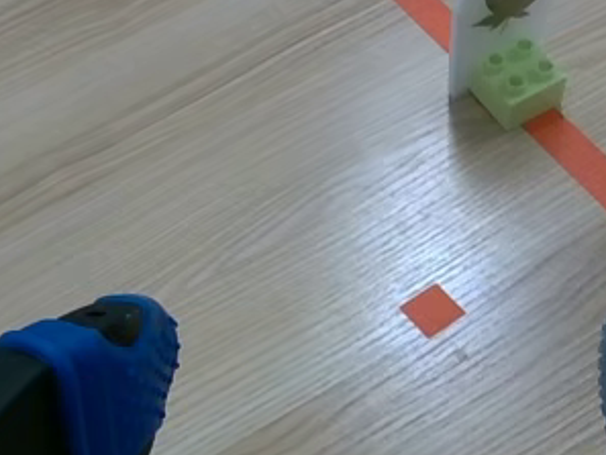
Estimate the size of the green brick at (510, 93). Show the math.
Physical size ~ 3.6 cm
Edge pixels: (490, 113), (548, 58)
Size in the image = sqrt((548 - 490)**2 + (113 - 58)**2) = 80 px
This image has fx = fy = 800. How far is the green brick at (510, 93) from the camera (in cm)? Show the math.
Depth = focal length * physical size / size in the image = 800 * 3.6 / 80 = 36.0 cm
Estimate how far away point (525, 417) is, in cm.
31.2
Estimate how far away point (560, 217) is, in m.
0.355
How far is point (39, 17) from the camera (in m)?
0.467
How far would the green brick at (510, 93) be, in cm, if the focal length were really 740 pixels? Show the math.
Depth = focal length * physical size / size in the image = 740 * 3.6 / 80 = 33.3 cm
